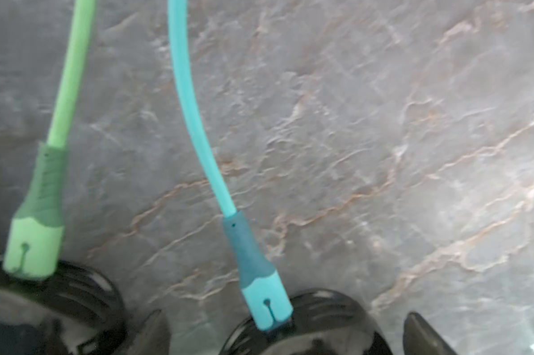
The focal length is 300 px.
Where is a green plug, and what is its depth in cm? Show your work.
Pixel: (34, 242)
Edges: (26, 279), (54, 147)
Apparent span = sqrt((54 - 26)^2 + (279 - 147)^2) = 135 px
True span ≈ 3.3 cm
Distance from the camera = focal length * true span / apparent span = 300 * 3.3 / 135 = 7.3 cm
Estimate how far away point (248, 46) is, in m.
0.089
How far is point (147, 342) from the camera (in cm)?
8.2
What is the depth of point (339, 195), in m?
0.098
